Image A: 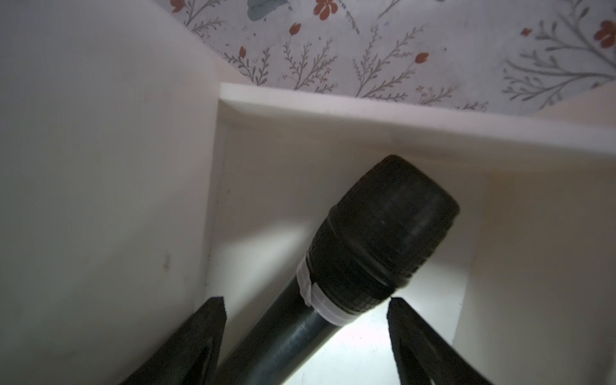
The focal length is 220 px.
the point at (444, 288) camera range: 12 centimetres
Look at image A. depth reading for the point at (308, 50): 14 centimetres
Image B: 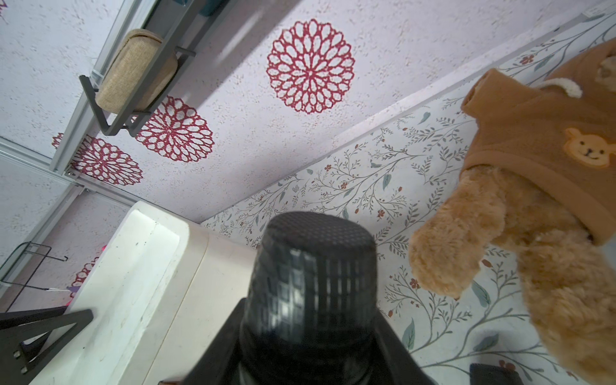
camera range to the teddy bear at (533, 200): 20 centimetres
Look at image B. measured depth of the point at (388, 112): 47 centimetres
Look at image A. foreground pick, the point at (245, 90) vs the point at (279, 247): the point at (245, 90)
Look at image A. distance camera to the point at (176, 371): 6 centimetres
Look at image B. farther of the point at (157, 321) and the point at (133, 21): the point at (133, 21)
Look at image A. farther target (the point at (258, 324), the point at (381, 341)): the point at (381, 341)
